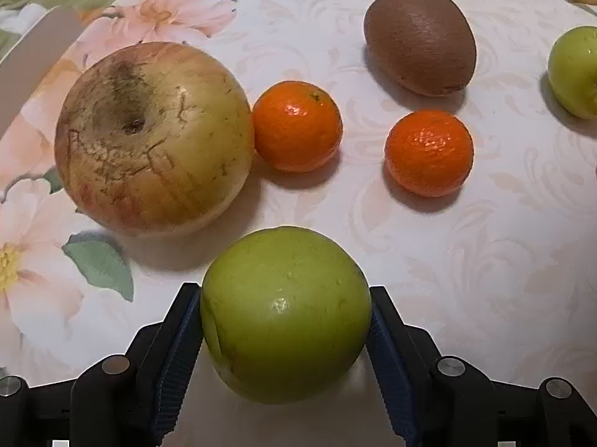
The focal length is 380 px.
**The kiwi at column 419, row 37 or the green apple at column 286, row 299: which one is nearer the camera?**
It looks like the green apple is nearer.

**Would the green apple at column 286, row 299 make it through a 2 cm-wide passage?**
No

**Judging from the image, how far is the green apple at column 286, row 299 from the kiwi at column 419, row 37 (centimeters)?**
About 13.0 cm.

